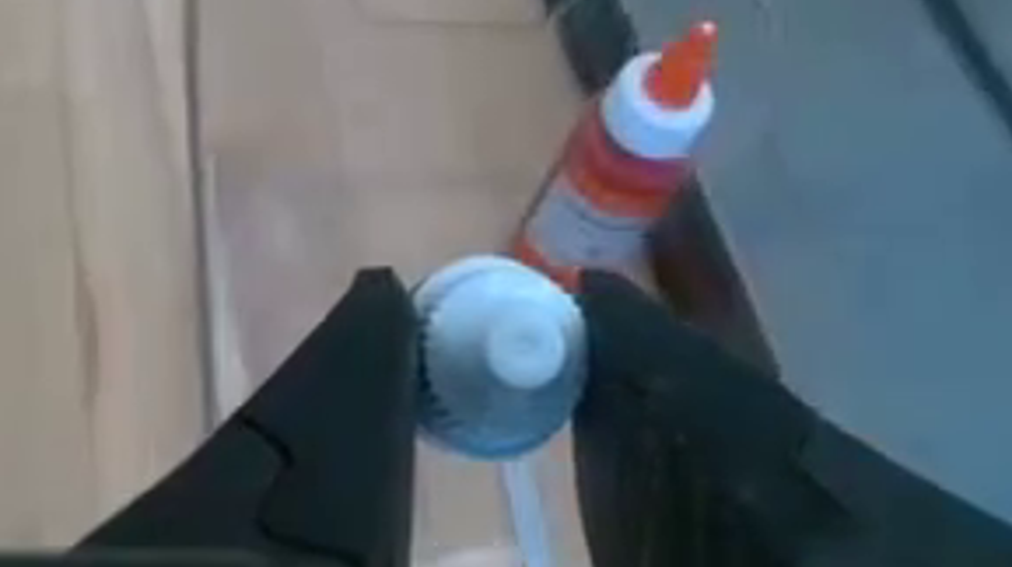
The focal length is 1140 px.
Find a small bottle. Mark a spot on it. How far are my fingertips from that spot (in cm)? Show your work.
Where the fingertips would meet: pixel (485, 360), depth: about 10.9 cm
Small bottle: pixel (628, 155), depth: about 28.0 cm
Ahead = object depth - fingertip depth = 28.0 - 10.9 = 17.1 cm
Right of the fingertips: about 5.2 cm
Down from the fingertips: about -2.1 cm
Distance = sqrt(ahead^2 + right^2 + down^2) = sqrt(17.1^2 + 5.2^2 + (-2.1)^2) = 18.0 cm
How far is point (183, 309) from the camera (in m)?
0.33
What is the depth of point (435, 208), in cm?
36.7
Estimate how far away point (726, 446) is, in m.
0.07
